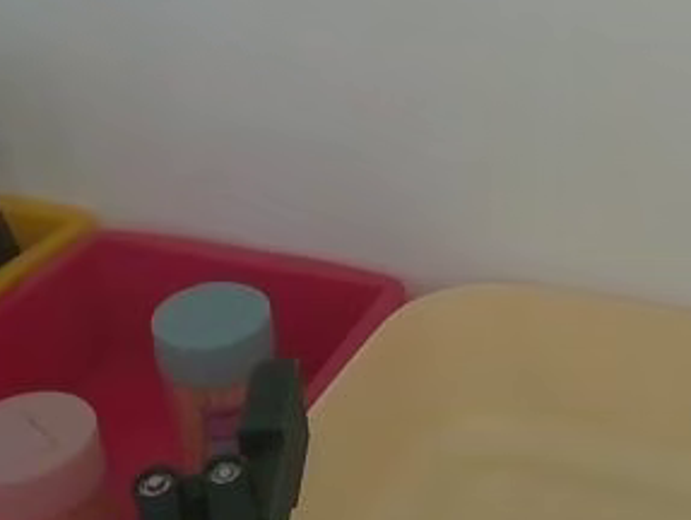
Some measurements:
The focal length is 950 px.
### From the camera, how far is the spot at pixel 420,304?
0.421 metres

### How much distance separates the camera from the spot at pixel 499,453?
0.437 metres

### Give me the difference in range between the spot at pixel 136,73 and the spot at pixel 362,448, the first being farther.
0.087 metres

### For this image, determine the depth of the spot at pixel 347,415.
0.382 metres

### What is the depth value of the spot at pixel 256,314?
0.405 metres

